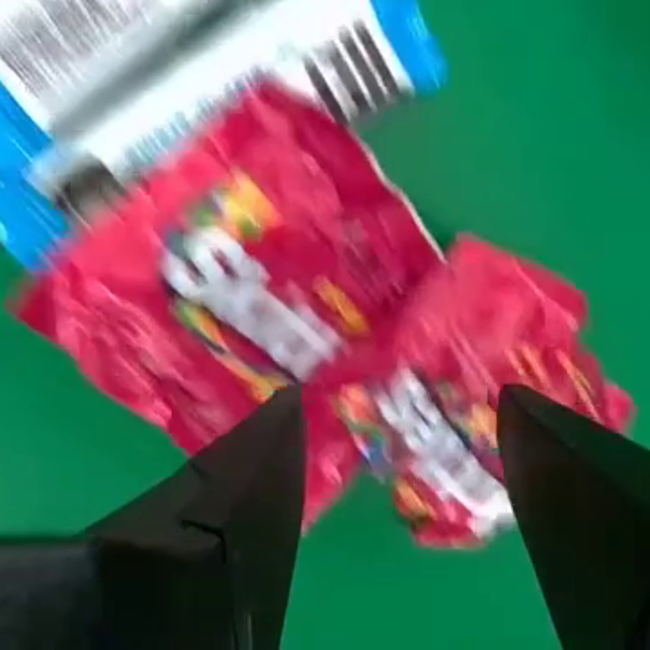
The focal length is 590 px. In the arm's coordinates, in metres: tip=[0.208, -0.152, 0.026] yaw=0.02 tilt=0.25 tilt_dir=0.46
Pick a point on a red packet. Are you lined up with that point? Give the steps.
Red packet: pixel (259, 259)
Where the gripper would land: (372, 387)
Error right in the image ~ -0.023 m
Error up in the image ~ 0.027 m
Image right, in the arm's axes = (cos(yaw), sin(yaw)) = (cos(0.02), sin(0.02)) = (1.000, 0.020)
Image up, in the arm's axes = (-sin(yaw), cos(yaw)) = (-0.020, 1.000)
Move = error right * image right + error up * image up = -0.023 * (1.000, 0.020) + 0.027 * (-0.020, 1.000) = (-0.024, 0.027) m
Target = tip + move = (0.208, -0.152) + (-0.024, 0.027) = (0.184, -0.125) m
Distance to move = sqrt((-0.024)**2 + 0.027**2) = 0.036 m
Lined up (within 0.02 m)? 0.036 >= 0.02, so no
